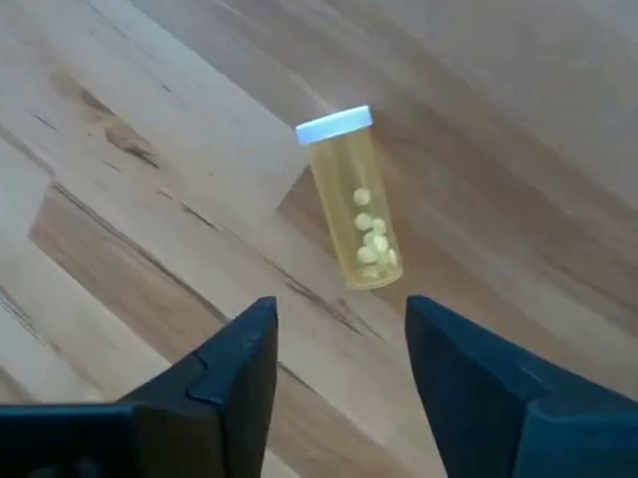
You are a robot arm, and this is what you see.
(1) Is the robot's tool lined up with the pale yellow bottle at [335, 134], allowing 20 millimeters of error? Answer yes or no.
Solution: No
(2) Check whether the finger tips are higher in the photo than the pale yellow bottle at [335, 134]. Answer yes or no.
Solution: No
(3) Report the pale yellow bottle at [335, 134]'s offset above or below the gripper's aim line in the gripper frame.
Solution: 3.6 centimeters up
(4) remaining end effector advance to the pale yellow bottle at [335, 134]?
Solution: 7.0 centimeters
